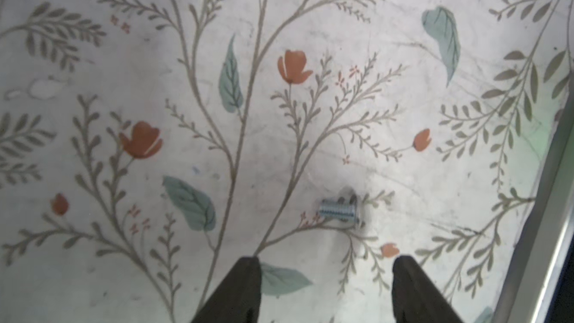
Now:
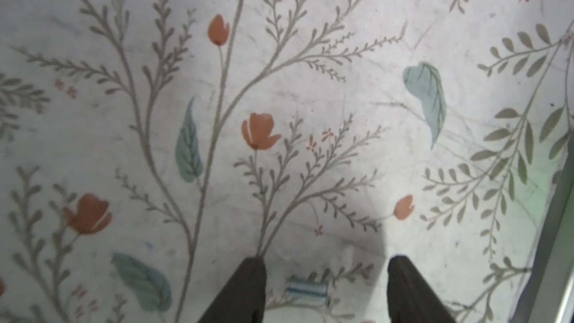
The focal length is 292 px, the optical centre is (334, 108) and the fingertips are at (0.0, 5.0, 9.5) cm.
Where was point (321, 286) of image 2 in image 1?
[348, 209]
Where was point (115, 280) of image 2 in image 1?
[166, 201]
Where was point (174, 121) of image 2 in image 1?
[217, 56]
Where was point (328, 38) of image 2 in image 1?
out of view
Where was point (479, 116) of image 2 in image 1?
[490, 57]
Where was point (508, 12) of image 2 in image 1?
out of view
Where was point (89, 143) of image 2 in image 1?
[141, 75]
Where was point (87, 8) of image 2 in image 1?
out of view
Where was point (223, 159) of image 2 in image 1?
[261, 92]
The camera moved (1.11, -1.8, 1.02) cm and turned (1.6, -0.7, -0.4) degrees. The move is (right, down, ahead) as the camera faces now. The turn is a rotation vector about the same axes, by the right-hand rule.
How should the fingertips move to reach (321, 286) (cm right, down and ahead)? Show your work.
Match in image 1: (348, 209)
Lens distortion: small
With the camera's turn undone = (348, 209) rotated by (-1.6, 0.7, 0.4) degrees = (351, 218)
Parallax in y = 218 - 286 = -68 px
Pixels from centre = 218 - 108 = 110 px
Depth = (focal length · move down - pixels from centre · move ahead) / parallax = (292 · (-1.8) - 110 · 1.02) / (-68) = (-525.6 - 112.2) / (-68) = -637.8 / (-68) = 9.4 cm
Right of the camera ≈ -0.4 cm
Down from the camera ≈ 5.4 cm
Offset = (right, down, depth) - fingertips = (-0.4, 5.4, 9.4) - (0.0, 5.0, 9.5) = (-0.4, 0.4, -0.1) cm
Between the fingers? yes
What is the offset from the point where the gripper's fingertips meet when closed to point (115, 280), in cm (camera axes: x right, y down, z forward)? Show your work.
Match in image 1: (166, 201)
Lens distortion: small
With the camera's turn undone = (166, 201) rotated by (-1.6, 0.7, 0.4) degrees = (169, 208)
Parallax in y = 208 - 280 = -72 px
Pixels from centre = 208 - 108 = 100 px
Depth = (focal length · move down - pixels from centre · move ahead) / parallax = (292 · (-1.8) - 100 · 1.02) / (-72) = (-525.6 - 102) / (-72) = -627.6 / (-72) = 8.7 cm
Right of the camera ≈ -6.5 cm
Down from the camera ≈ 4.8 cm
Offset = (right, down, depth) - fingertips = (-6.5, 4.8, 8.7) - (0.0, 5.0, 9.5) = (-6.5, -0.2, -0.8) cm
Between the fingers? no
